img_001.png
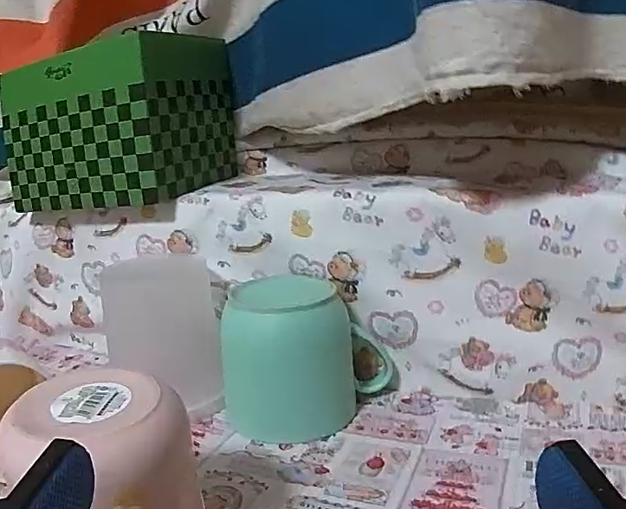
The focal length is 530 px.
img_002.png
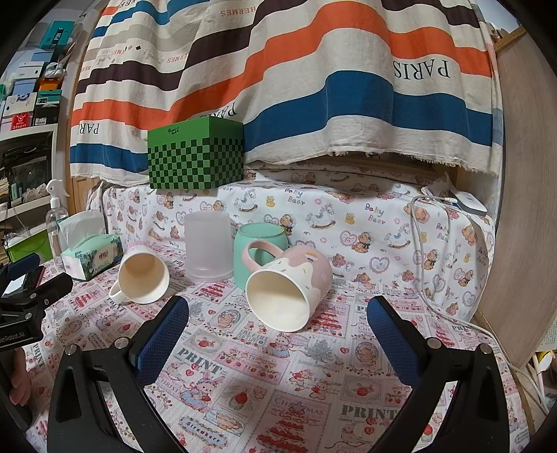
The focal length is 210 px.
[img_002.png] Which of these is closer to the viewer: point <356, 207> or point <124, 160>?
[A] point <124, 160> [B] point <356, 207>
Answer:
B
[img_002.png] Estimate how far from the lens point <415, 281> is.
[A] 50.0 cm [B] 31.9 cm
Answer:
B
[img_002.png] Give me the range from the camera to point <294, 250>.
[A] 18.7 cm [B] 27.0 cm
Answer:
B
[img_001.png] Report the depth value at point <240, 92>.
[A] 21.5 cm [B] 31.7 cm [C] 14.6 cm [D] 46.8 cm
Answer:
D
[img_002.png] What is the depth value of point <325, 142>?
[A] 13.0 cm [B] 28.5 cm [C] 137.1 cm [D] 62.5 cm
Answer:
B
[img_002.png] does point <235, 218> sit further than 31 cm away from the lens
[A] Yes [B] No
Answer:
A
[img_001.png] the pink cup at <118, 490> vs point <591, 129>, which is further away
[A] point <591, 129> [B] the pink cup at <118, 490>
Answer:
A
